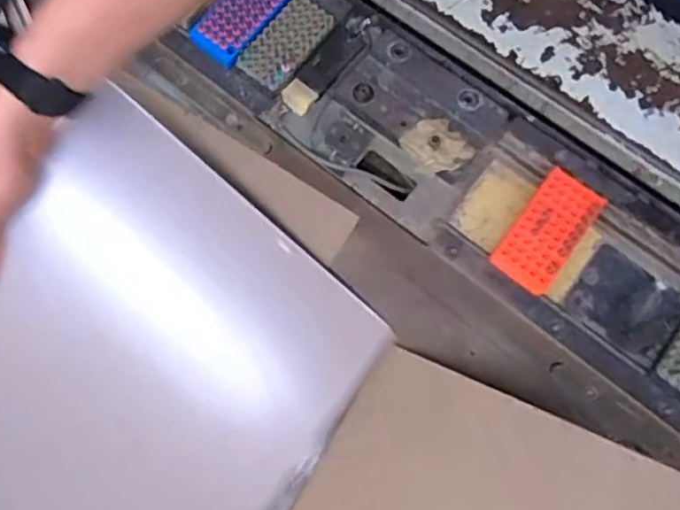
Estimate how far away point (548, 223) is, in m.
0.59
